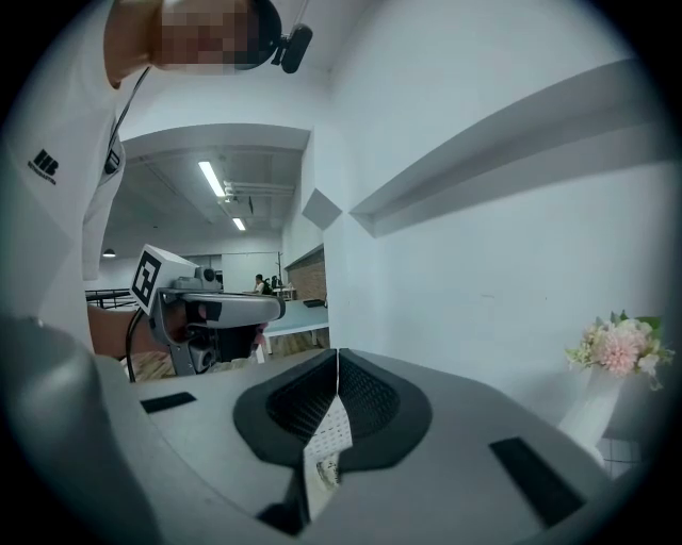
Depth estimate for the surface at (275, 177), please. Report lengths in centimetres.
314.3 centimetres

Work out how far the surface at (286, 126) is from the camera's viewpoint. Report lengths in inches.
34.6 inches

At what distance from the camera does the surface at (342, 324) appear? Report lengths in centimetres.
101.1 centimetres

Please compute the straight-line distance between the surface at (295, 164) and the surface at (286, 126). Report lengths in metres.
2.295 metres

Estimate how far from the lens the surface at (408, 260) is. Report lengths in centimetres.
73.0 centimetres

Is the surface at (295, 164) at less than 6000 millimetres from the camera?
Yes

